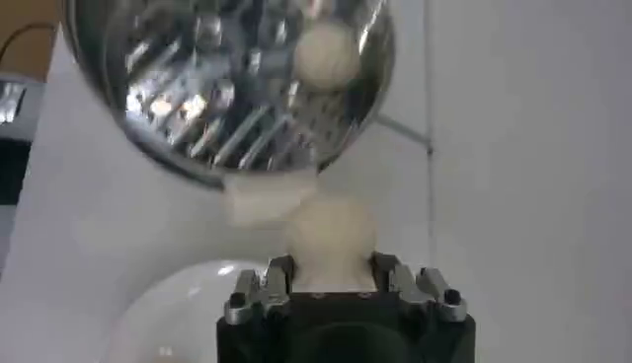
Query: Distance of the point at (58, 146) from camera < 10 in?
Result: no
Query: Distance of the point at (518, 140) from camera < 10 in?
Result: no
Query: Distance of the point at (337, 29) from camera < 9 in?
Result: no
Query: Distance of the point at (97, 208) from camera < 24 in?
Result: yes
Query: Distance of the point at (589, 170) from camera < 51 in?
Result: yes
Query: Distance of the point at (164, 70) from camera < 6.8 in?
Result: no
